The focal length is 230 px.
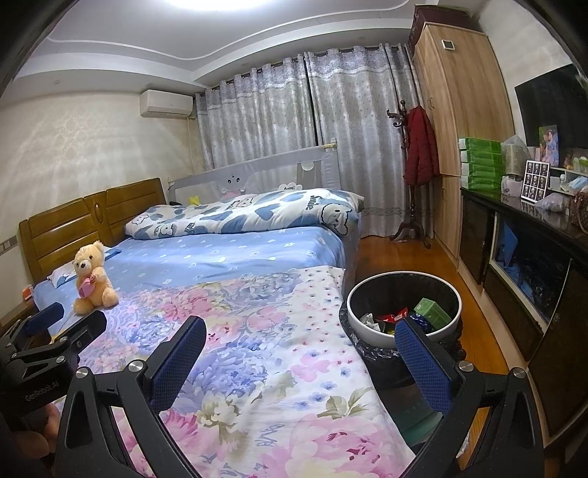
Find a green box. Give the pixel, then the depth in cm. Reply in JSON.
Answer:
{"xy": [432, 313], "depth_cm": 31.8}

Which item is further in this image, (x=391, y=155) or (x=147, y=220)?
(x=391, y=155)

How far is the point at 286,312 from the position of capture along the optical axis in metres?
0.422

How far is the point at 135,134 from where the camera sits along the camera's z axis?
6.023ft

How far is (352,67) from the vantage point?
1.802m

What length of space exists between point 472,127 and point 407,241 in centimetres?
138.7

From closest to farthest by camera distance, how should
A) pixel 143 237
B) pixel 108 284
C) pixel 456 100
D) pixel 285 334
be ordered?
1. pixel 285 334
2. pixel 108 284
3. pixel 456 100
4. pixel 143 237

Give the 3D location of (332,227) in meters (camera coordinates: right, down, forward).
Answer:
(0.159, -0.118, 1.056)

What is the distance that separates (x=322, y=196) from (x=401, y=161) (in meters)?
1.443

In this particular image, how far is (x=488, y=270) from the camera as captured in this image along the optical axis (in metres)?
0.913

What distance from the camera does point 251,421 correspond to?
0.210 meters

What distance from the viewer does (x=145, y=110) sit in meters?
1.783

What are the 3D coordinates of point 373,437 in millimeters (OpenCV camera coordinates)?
(79, 196, 170)

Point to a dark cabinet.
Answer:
(522,265)

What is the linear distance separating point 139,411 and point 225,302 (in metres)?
0.464

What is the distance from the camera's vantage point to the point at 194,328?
0.318 ft

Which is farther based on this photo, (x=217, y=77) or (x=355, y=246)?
(x=217, y=77)

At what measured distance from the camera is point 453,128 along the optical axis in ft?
3.776

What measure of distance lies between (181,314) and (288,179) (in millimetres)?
1573
